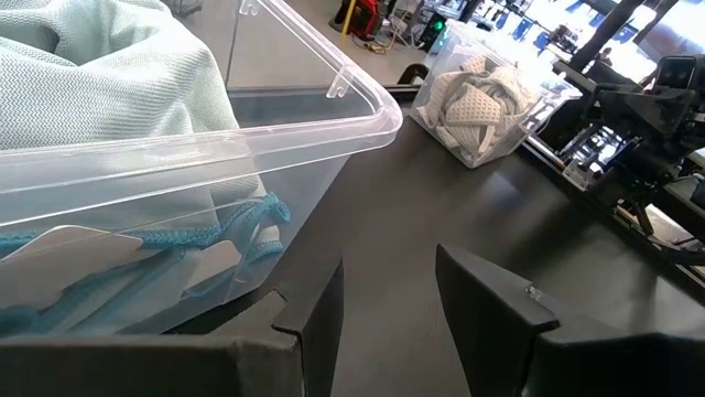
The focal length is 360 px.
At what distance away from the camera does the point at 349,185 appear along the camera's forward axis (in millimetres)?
368

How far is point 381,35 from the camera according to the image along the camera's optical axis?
3948mm

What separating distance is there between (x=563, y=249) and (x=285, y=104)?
1.472 ft

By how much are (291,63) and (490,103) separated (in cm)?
39.6

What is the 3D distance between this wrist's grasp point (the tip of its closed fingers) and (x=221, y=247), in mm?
91

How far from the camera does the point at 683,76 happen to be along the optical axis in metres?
0.481

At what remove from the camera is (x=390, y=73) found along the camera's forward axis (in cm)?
347.9

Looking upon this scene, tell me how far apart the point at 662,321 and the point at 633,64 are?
0.768 metres

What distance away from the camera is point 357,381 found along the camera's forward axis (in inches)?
8.74

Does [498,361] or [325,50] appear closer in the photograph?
[498,361]

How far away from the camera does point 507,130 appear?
0.530 metres

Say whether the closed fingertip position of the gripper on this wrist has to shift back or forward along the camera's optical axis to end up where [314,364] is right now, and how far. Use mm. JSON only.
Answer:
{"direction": "back", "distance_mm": 39}

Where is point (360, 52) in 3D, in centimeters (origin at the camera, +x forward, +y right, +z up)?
(354.3, 5.2, 149.3)

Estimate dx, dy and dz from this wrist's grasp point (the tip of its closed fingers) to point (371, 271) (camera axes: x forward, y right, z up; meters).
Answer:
(0.186, 0.003, -0.038)

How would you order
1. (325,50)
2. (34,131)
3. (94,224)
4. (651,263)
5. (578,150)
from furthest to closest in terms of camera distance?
1. (578,150)
2. (651,263)
3. (325,50)
4. (34,131)
5. (94,224)

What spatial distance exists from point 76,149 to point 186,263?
0.087 meters

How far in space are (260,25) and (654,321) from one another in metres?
0.572

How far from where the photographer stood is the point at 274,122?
216mm

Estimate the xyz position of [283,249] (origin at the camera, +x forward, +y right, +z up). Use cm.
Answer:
(20.4, -4.1, -2.7)

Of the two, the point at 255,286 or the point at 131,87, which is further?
the point at 255,286

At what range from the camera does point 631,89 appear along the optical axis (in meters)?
0.508

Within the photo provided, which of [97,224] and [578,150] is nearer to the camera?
[97,224]

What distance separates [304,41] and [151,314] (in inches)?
6.18

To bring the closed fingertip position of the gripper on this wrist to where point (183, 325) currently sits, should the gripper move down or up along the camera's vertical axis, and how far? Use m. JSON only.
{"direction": "down", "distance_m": 0.051}

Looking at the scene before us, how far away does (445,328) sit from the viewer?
28.7 centimetres

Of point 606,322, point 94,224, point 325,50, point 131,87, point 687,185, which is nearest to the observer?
point 94,224

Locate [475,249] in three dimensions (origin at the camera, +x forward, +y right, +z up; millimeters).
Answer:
(389, 131, -51)
